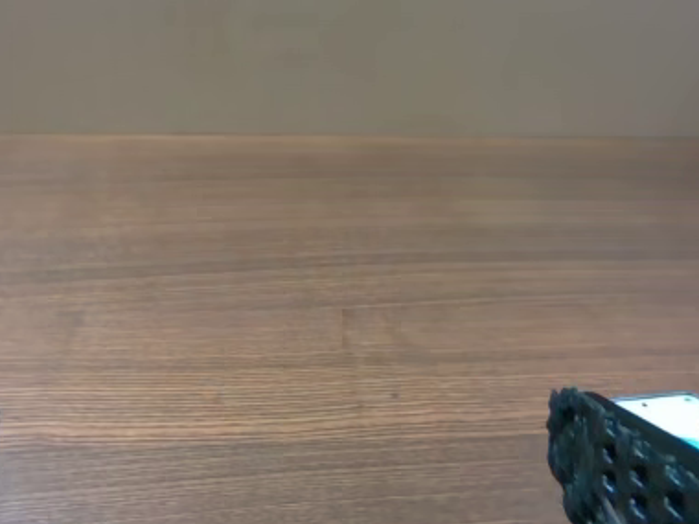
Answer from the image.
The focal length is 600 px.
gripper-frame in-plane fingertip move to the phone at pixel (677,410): 21.0 centimetres right / 16.3 centimetres down.
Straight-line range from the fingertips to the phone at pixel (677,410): 31.2 centimetres.
